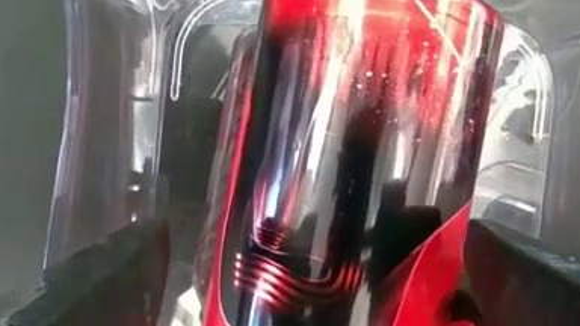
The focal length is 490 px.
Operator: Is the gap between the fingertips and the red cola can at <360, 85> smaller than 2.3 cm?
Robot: no
